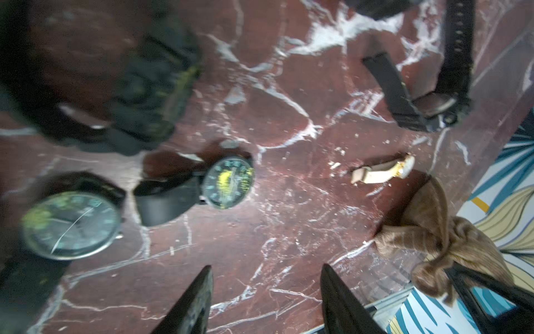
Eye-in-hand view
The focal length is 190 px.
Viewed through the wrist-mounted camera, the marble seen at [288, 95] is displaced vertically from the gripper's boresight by 2.7 inches up.
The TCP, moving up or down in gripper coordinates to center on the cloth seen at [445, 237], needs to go 3.4 inches down.
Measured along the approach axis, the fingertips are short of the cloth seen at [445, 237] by 4.1 inches.
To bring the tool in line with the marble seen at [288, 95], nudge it right.
